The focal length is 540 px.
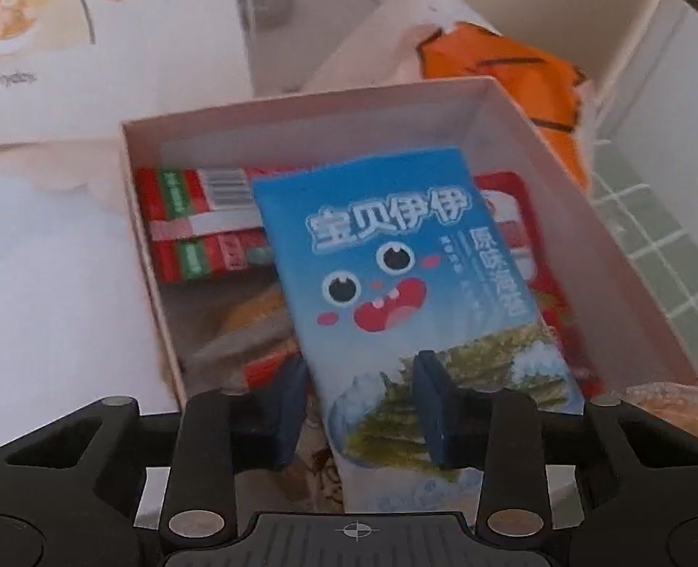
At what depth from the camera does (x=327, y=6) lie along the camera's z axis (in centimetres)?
39.9

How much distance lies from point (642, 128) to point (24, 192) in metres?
1.11

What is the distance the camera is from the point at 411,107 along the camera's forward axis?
0.875 feet

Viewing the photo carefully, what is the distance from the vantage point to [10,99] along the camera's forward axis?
9.11 inches

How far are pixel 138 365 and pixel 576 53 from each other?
39.77 inches

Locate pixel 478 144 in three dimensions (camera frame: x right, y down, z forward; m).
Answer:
(0.074, -0.079, 0.296)

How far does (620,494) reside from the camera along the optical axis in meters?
0.07

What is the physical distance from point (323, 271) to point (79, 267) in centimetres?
13.3

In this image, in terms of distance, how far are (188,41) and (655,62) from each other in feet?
3.30

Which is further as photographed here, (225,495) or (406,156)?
(406,156)

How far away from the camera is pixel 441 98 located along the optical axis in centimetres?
26.8

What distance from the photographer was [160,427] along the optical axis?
9.5 centimetres

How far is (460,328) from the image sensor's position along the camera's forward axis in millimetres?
180

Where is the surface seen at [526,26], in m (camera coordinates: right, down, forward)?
(0.374, -0.534, 0.998)

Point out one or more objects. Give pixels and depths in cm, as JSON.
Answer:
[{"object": "blue seaweed pack", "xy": [401, 269], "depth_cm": 19.2}, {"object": "pink box", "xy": [585, 222], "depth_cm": 24.0}]

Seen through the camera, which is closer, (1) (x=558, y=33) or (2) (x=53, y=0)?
(2) (x=53, y=0)

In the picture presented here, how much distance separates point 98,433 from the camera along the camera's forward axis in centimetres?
8.2

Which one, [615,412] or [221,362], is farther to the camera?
[221,362]
